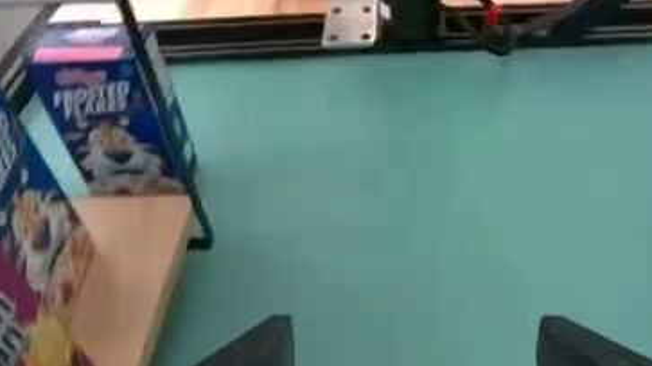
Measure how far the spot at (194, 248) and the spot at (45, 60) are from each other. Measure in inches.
5.9 inches
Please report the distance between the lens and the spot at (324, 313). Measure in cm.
35.7 centimeters
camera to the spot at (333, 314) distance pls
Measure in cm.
35.5 centimeters
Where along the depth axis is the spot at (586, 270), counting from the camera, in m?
0.359 meters
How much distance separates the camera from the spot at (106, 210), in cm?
37.9 centimeters
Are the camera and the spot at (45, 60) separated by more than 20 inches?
No
